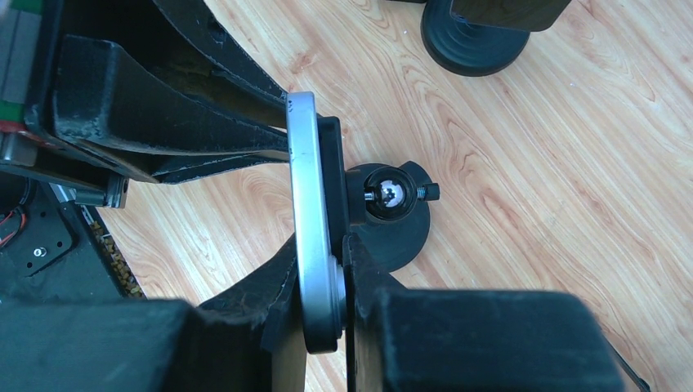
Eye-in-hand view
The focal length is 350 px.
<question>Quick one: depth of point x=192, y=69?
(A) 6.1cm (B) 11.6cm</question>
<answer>(B) 11.6cm</answer>
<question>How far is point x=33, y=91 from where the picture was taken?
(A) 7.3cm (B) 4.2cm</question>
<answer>(A) 7.3cm</answer>
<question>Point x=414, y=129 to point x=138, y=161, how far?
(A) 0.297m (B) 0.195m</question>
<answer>(A) 0.297m</answer>
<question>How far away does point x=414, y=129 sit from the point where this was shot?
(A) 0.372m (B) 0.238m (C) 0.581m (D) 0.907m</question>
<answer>(A) 0.372m</answer>
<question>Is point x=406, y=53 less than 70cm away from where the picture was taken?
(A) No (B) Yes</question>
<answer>(B) Yes</answer>
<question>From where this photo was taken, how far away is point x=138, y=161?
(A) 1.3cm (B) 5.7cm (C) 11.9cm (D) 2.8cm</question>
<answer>(C) 11.9cm</answer>
